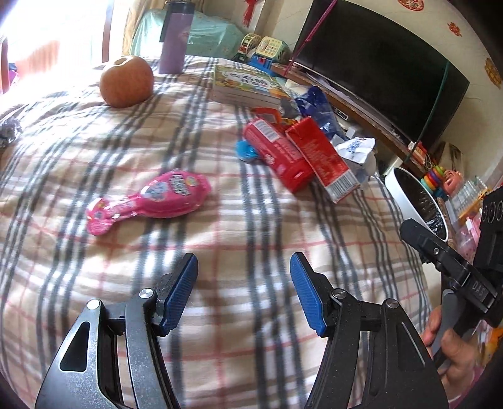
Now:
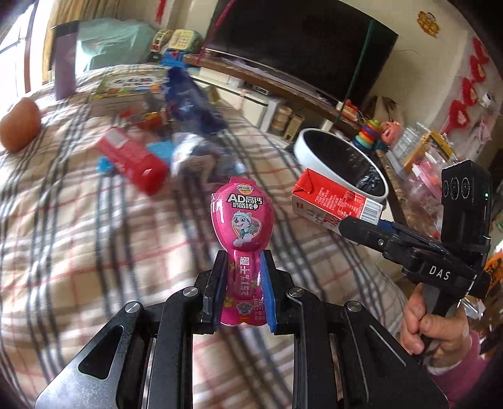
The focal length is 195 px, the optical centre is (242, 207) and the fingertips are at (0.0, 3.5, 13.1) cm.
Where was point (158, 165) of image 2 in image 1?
[310, 170]
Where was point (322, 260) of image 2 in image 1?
[402, 280]
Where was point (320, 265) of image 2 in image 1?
[400, 283]
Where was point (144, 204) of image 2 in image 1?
[291, 199]
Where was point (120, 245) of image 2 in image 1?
[272, 230]
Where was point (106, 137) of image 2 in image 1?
[255, 127]
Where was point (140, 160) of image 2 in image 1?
[293, 160]
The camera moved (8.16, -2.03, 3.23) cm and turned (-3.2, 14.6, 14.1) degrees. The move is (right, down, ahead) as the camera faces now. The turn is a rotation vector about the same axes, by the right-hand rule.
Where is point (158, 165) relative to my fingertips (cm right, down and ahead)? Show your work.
Same point in image 1: (310, 170)
Lens distortion: too large to triangulate
Depth by eye ≈ 15.7 cm
Right of the camera ≈ -7.3 cm
Down from the camera ≈ -3.7 cm
Offset = (right, down, depth) − fingertips = (-7.3, -3.7, 15.7) − (0.0, 3.5, 13.1) = (-7.3, -7.2, 2.6) cm
Between the fingers? no
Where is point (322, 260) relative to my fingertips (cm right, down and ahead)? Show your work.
Same point in image 1: (402, 280)
Lens distortion: too large to triangulate
Depth by eye ≈ 18.1 cm
Right of the camera ≈ 8.2 cm
Down from the camera ≈ 5.5 cm
Offset = (right, down, depth) − fingertips = (8.2, 5.5, 18.1) − (0.0, 3.5, 13.1) = (8.2, 2.0, 5.0) cm
Between the fingers? no
